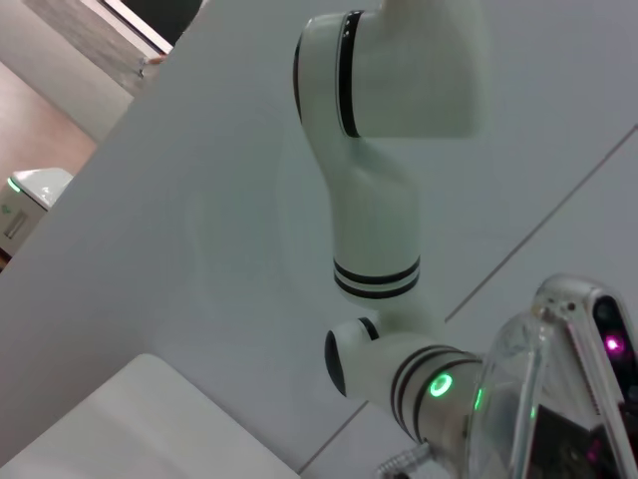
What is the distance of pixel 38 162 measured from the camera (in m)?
2.733

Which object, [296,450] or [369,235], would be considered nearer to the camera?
[369,235]

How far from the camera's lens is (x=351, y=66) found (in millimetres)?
352

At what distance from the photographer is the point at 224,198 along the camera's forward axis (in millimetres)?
636

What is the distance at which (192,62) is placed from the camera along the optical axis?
24.22 inches

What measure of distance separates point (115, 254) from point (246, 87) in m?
0.228

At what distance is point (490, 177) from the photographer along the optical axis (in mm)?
622

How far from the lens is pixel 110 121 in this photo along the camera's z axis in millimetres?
3756

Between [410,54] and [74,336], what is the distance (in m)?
0.511

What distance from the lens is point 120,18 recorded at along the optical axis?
4384 mm

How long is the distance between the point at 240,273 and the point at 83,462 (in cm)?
24.6

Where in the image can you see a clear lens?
(511,394)

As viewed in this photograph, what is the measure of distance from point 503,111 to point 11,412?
24.76 inches

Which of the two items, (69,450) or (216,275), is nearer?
(69,450)

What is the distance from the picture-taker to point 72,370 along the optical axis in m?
0.676

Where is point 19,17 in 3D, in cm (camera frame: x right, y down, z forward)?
(-207.0, -151.0, 411.2)

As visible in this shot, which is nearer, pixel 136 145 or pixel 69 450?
pixel 69 450

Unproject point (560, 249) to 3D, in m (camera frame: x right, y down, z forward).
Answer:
(0.244, 0.009, 0.632)
